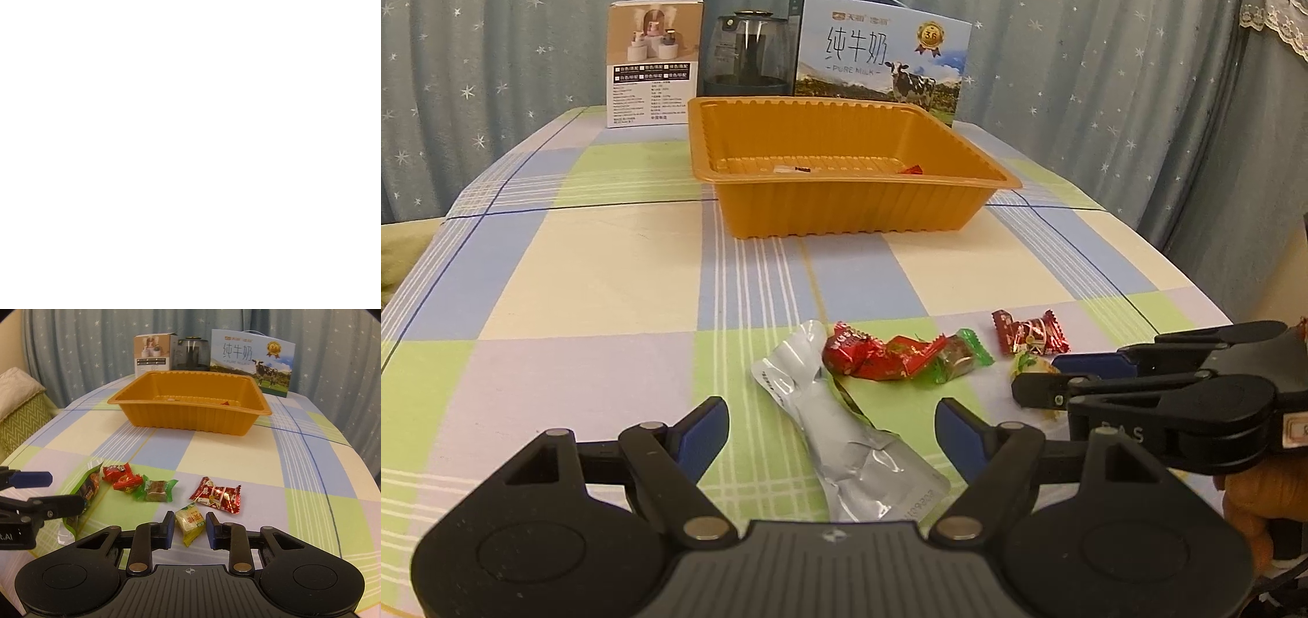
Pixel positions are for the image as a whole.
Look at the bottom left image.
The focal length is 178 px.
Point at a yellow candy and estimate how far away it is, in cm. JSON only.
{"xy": [191, 522], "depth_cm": 14.5}
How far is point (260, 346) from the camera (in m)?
0.420
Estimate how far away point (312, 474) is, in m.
0.231
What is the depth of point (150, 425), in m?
0.314
